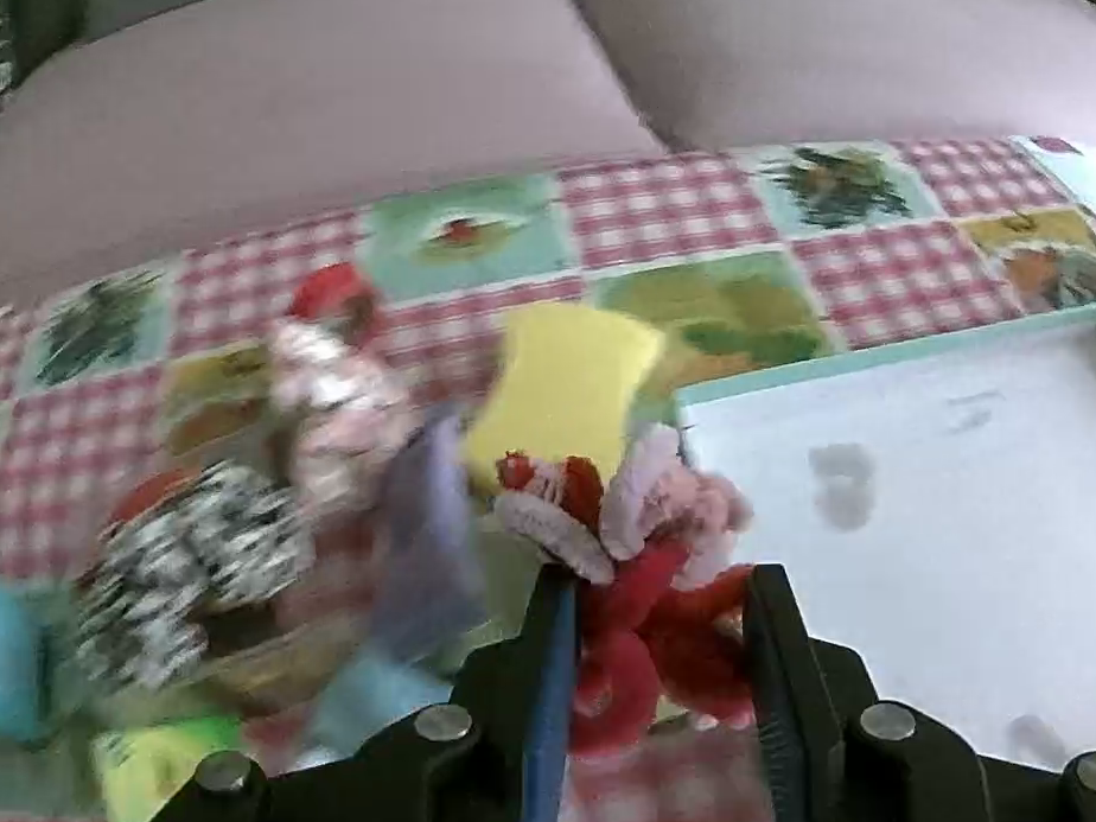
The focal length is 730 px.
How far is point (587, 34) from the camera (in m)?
0.640
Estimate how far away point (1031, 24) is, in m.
0.677
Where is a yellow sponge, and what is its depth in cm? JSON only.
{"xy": [574, 363], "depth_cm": 32.3}
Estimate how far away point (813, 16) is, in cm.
62.1
